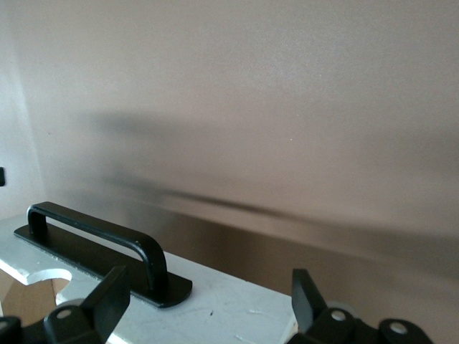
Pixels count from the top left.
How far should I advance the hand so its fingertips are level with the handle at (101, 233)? It's 3.0cm.
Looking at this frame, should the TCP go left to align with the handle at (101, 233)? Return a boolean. true
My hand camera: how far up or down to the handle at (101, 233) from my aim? Just 1.4cm up.
